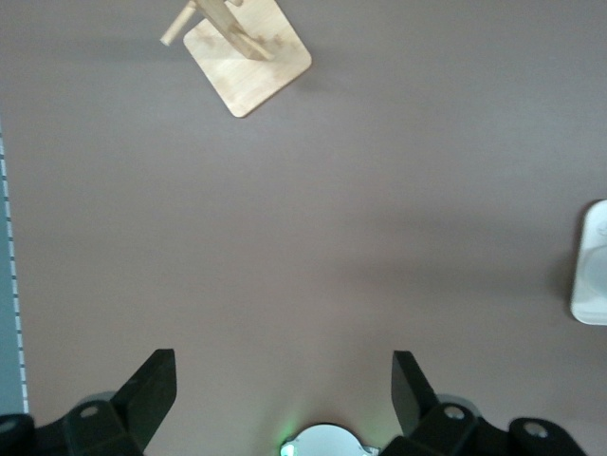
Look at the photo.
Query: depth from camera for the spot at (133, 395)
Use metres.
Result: 0.118 meters
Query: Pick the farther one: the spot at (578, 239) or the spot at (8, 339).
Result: The spot at (8, 339)
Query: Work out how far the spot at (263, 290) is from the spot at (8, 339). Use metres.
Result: 0.557 meters
